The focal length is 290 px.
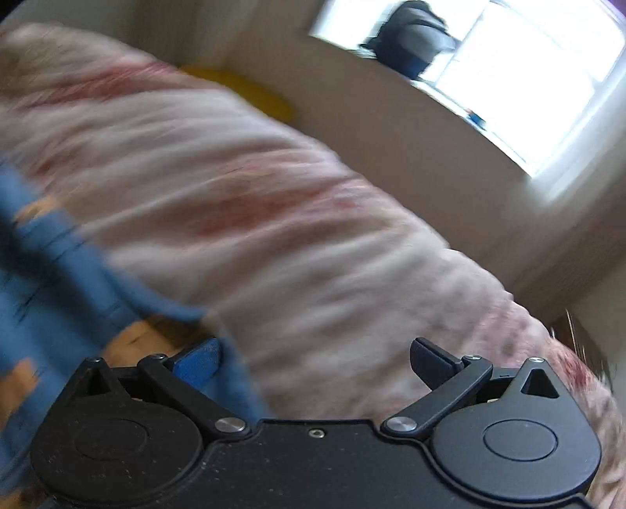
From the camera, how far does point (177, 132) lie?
0.20m

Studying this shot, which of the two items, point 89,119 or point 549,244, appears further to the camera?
point 549,244

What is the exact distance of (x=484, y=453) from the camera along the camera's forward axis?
1.68 inches

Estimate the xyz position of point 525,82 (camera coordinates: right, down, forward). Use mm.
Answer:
(1289, -1119, 1185)

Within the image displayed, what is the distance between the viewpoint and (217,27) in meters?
1.19

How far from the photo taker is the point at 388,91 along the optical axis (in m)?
1.22

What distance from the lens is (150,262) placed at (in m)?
0.14

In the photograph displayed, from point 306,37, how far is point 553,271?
5.913 feet

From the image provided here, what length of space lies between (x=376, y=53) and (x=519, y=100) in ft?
3.12

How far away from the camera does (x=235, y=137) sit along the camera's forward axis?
21.9cm

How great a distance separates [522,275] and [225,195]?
159.0 centimetres

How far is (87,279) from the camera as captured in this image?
0.12 meters

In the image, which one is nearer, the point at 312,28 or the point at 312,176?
the point at 312,176

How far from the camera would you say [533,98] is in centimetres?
121.7

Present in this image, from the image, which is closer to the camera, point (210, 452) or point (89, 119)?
point (210, 452)

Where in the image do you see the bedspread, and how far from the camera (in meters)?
(294, 235), 0.184 meters

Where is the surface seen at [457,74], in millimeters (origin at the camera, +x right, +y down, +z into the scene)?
(874, -1170, 1381)

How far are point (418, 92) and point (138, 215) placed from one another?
1.40 m
